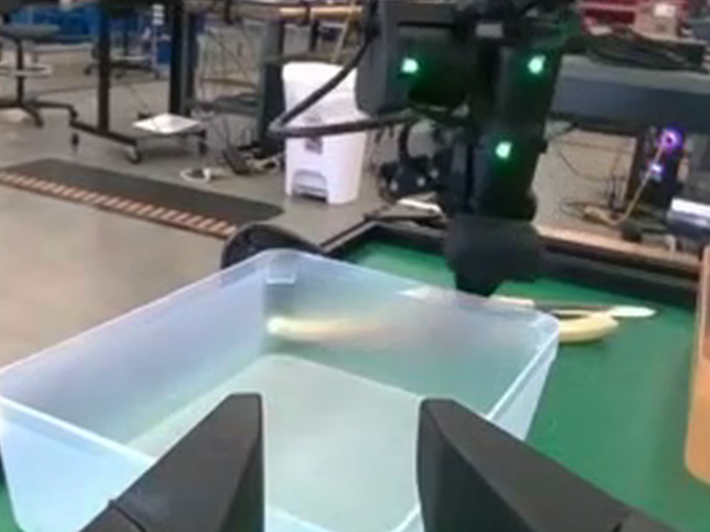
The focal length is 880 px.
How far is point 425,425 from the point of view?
10.2 cm

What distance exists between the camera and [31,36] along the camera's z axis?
4.780 metres

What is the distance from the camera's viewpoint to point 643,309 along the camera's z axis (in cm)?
71.5

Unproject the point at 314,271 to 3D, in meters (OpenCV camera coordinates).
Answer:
(-0.027, 0.004, 0.545)

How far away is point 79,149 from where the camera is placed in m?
4.733

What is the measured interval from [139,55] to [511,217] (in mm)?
5447

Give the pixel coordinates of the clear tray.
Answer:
[344, 449]

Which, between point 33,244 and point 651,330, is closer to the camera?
point 651,330

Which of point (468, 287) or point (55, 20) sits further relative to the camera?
point (55, 20)

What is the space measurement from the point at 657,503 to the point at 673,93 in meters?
0.722

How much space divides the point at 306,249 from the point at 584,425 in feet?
0.878

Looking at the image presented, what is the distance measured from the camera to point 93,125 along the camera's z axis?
15.990 ft

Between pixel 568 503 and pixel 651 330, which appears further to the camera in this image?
pixel 651 330

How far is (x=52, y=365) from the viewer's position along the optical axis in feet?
1.234

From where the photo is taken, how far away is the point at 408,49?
0.552 m

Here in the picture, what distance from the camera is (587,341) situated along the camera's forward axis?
0.636 m

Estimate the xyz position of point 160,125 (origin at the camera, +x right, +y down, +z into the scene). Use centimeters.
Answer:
(-107.8, -77.0, 473.9)

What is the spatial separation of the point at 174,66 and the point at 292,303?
475.0 centimetres
